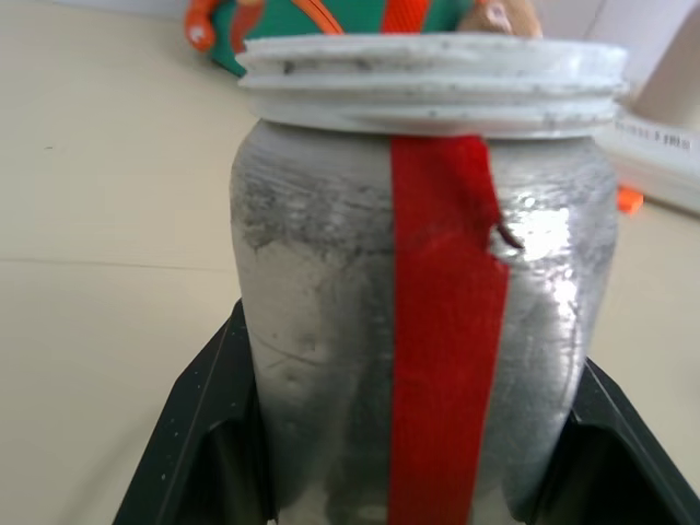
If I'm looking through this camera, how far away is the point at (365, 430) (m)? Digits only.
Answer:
0.055
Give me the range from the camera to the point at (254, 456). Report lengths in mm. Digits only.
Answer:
61
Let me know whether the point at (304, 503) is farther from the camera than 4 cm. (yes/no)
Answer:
Yes.
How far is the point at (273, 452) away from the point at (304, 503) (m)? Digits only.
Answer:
0.009
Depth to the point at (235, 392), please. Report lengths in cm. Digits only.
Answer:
6.1
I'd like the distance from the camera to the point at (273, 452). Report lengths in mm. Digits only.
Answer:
63
